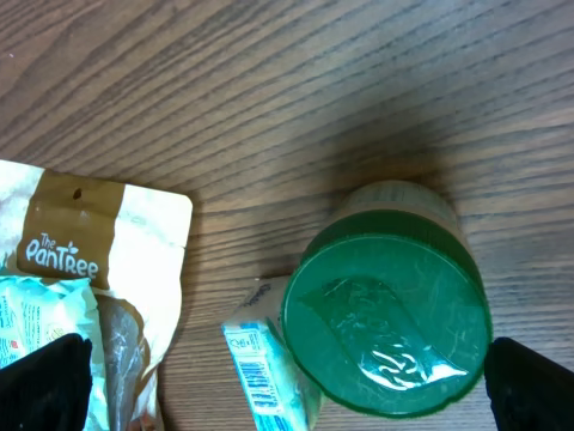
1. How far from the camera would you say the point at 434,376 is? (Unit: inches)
4.7
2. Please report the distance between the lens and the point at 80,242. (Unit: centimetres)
22.8
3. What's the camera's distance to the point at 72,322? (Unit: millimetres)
208
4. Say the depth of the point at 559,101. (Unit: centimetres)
15.9
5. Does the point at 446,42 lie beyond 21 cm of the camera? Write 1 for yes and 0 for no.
0
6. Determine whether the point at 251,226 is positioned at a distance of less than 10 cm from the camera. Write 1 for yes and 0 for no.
0
